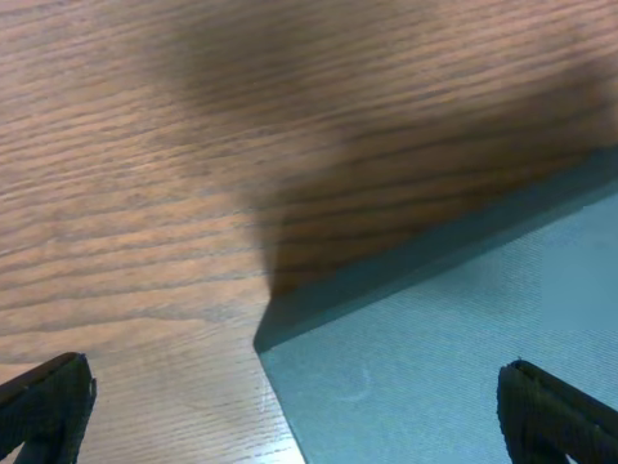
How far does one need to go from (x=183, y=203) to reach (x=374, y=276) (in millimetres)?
116

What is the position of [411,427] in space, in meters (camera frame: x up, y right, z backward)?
(-0.070, 0.037, -0.150)

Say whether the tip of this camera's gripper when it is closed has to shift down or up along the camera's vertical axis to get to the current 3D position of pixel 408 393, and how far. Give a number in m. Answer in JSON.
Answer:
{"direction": "down", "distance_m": 0.024}

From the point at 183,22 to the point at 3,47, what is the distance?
0.102 m

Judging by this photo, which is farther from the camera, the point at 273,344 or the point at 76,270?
the point at 76,270

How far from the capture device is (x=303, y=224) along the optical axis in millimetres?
229

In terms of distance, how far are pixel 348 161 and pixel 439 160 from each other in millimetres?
49

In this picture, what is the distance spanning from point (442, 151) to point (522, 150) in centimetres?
4.3

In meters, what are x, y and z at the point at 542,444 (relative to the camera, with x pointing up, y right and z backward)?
(-0.042, 0.046, -0.083)

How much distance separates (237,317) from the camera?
23.1 cm

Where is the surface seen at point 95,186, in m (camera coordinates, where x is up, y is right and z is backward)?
(0.025, -0.119, -0.229)

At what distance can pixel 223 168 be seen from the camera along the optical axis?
22.8cm

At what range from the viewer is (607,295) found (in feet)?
0.478

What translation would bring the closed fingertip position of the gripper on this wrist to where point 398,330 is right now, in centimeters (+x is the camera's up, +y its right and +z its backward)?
(-0.1, 3.5, -5.3)

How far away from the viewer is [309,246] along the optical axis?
22.9 centimetres

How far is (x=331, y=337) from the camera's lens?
14.9cm

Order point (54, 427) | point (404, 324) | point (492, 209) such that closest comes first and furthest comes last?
point (54, 427) < point (404, 324) < point (492, 209)

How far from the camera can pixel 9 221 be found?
0.230 metres

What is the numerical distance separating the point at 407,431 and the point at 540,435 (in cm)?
7.6

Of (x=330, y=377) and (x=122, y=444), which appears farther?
(x=122, y=444)

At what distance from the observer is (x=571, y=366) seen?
0.147m

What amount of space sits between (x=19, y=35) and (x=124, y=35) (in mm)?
59

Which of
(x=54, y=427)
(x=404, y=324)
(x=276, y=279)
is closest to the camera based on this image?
(x=54, y=427)

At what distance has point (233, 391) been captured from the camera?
0.233m

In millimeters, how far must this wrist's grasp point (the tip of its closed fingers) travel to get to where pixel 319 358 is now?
56

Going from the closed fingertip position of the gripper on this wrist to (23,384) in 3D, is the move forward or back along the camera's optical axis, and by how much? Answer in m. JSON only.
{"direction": "back", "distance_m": 0.022}

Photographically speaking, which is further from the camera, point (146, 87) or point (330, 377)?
point (146, 87)
